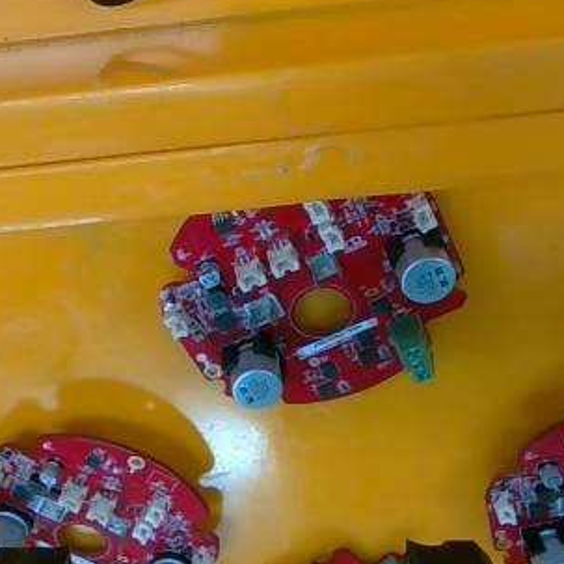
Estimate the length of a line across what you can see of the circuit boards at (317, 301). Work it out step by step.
Physical size: about 8.9 cm
Edges: (162, 317), (457, 287)
Apparent size = sqrt((457 - 162)^2 + (317 - 287)^2) = 297 px
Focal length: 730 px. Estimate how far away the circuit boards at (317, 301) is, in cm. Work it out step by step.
Distance = focal length * physical size / apparent size = 730 * 8.9 / 297 = 21.9 cm
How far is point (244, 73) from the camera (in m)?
0.15
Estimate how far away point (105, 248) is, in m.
0.24
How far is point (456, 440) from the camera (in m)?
0.26
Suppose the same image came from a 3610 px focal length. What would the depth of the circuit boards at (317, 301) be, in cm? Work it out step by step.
Distance = focal length * physical size / apparent size = 3610 * 8.9 / 297 = 108.2 cm
